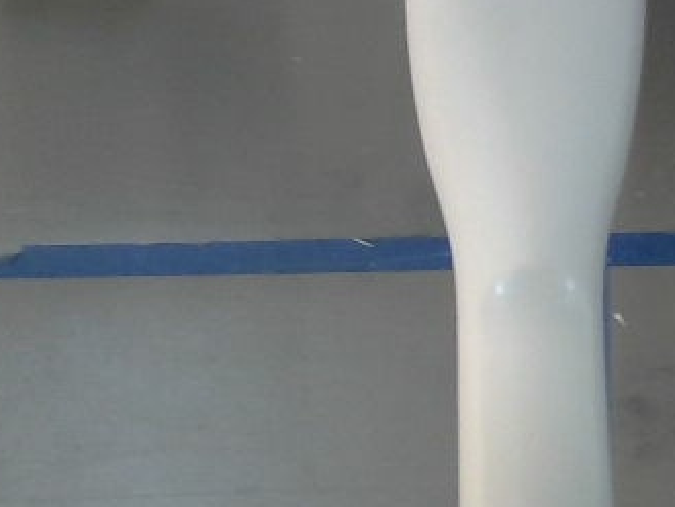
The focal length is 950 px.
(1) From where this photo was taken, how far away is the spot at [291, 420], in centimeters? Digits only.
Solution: 29.1
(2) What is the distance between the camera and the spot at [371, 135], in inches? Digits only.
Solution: 11.3
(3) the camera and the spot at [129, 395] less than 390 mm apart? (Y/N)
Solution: Y
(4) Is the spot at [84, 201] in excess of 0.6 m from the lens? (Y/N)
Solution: N
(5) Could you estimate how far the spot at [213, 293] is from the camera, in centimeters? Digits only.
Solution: 29.5
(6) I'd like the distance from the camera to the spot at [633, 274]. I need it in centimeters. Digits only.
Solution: 27.2
